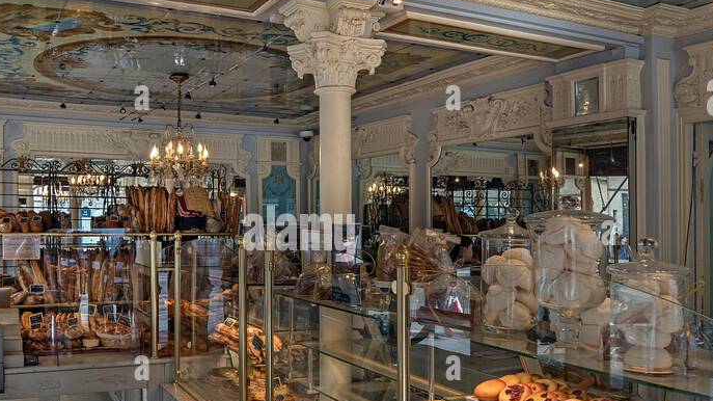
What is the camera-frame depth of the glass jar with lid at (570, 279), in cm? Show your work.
Opposite edges: (574, 209), (566, 348)
Real size across the view ≈ 40.0 cm
Size in the image = sqrt((574 - 566)^2 + (348 - 209)^2) = 139 px
Focal length ≈ 700 px
Distance from the camera = focal length * real size / size in the image = 700 * 40.0 / 139 = 201.4 cm
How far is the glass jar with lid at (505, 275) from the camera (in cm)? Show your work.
Opposite edges: (510, 217), (512, 333)
Real size across the view ≈ 37.0 cm
Size in the image = sqrt((512 - 510)^2 + (333 - 217)^2) = 116 px
Distance from the camera = focal length * real size / size in the image = 700 * 37.0 / 116 = 223.3 cm
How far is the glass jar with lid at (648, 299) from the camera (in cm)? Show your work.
Opposite edges: (650, 239), (643, 375)
Real size across the view ≈ 34.8 cm
Size in the image = sqrt((650 - 643)^2 + (375 - 239)^2) = 136 px
Distance from the camera = focal length * real size / size in the image = 700 * 34.8 / 136 = 179.1 cm
